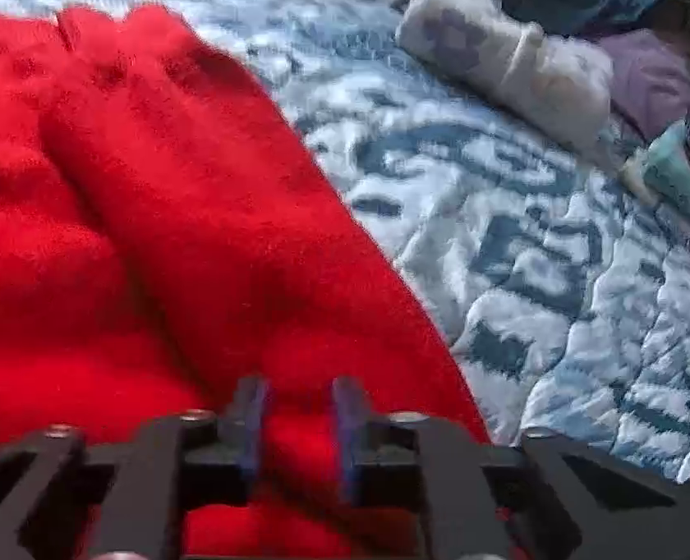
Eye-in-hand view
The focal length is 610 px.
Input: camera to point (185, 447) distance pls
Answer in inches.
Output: 3.7
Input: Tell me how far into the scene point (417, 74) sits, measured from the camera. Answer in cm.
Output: 47.5
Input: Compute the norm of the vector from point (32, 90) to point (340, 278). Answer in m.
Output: 0.153
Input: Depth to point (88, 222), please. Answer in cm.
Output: 18.6
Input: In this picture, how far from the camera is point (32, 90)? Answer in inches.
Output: 8.8
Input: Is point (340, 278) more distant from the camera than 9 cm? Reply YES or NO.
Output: YES
